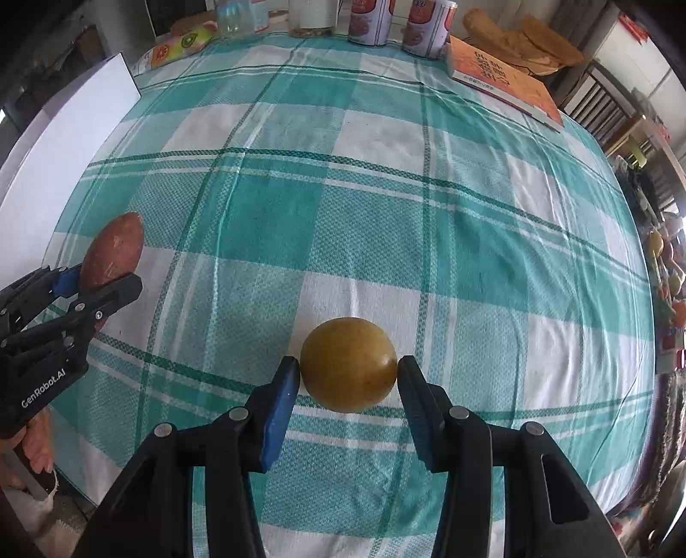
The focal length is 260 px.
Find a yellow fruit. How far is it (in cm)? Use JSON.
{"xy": [348, 361], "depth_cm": 10.3}
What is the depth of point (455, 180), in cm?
19.8
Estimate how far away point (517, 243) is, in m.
0.189
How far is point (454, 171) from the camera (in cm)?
20.1
